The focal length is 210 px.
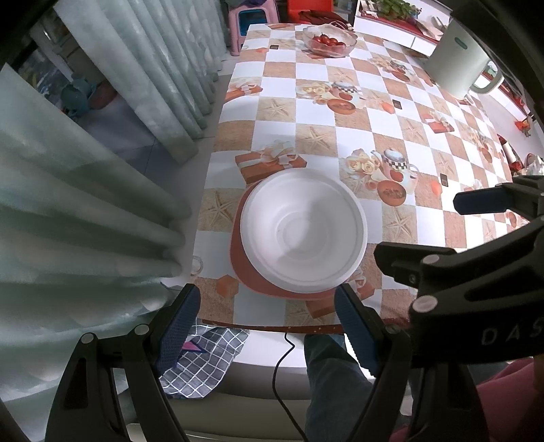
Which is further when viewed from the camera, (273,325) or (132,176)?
(132,176)

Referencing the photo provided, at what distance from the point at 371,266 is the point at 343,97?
0.981ft

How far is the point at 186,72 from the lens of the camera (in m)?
0.554

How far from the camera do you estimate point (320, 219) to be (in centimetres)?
24.4

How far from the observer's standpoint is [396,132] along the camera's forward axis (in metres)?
0.287

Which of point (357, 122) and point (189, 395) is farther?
point (189, 395)

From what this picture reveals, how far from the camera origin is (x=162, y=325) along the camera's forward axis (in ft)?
0.230

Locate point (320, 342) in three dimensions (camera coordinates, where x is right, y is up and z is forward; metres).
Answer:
(0.152, -0.318, 0.511)

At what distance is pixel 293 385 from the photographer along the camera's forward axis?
0.689m

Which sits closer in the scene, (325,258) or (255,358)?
(325,258)

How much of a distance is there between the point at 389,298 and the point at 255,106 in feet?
1.161

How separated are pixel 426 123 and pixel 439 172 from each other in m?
0.122

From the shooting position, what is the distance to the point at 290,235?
0.785 feet

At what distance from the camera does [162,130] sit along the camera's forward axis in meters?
0.534

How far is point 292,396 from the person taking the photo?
2.205ft

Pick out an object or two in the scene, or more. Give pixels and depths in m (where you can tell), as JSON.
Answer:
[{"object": "white bowl", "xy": [304, 231], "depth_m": 0.241}, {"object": "cable", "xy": [273, 380]}, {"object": "checkered patterned cloth", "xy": [374, 112], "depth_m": 0.298}, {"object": "reddish-brown plate", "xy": [243, 258]}, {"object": "white appliance", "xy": [456, 65]}]

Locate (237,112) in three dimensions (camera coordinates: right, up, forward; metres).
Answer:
(-0.048, 0.192, 0.300)

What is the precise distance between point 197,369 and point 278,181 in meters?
0.675
